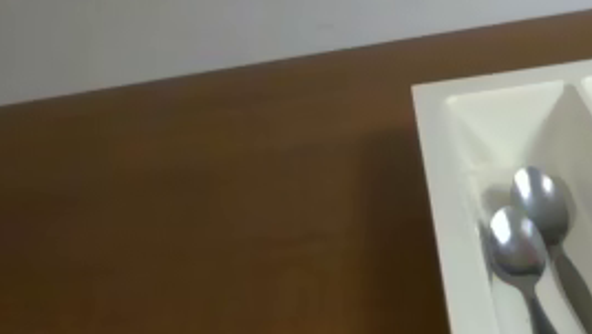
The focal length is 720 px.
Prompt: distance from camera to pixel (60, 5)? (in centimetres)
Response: roughly 62.0 cm

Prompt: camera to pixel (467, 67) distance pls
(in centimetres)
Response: roughly 54.4 cm

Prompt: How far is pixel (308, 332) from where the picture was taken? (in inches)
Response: roughly 13.7 in

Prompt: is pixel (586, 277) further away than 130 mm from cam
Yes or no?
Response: yes

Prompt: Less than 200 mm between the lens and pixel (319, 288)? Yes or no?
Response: no

